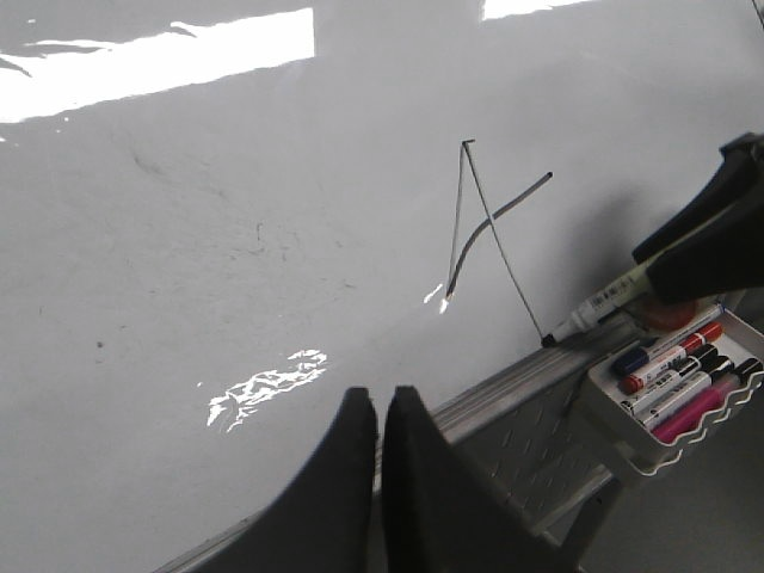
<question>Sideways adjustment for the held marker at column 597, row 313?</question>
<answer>121 millimeters right, more or less.</answer>
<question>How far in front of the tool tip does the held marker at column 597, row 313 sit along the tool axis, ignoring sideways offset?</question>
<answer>Estimated 196 millimeters.</answer>
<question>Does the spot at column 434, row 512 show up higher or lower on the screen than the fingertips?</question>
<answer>The spot at column 434, row 512 is lower in the image.</answer>
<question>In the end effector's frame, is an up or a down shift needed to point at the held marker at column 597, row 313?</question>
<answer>It's down in the gripper's frame.</answer>
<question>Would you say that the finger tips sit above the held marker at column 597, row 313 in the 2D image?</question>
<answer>No.</answer>
